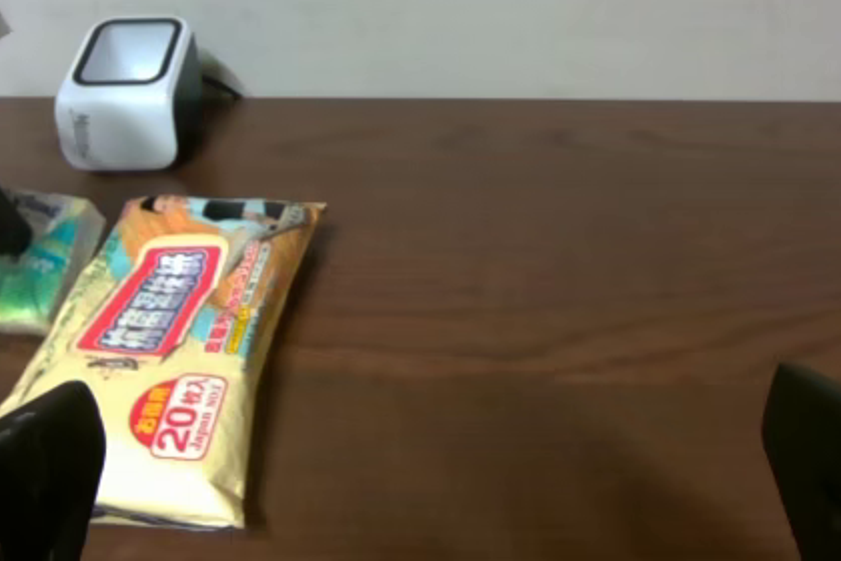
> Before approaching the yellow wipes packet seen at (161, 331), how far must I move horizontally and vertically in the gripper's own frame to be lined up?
It's 11.7 centimetres left and 10.4 centimetres down in the gripper's frame.
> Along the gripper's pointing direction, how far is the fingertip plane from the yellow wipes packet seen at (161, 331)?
That'd be 16.6 centimetres.
